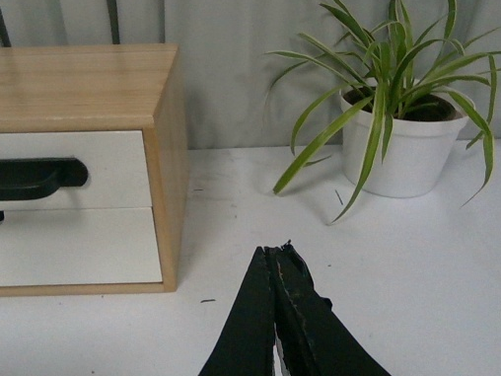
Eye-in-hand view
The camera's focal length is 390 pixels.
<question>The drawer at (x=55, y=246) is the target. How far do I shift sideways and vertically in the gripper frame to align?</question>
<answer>17.2 centimetres to the left, 19.2 centimetres down.</answer>
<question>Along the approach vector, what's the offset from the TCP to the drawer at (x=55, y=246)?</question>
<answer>21.9 centimetres.</answer>
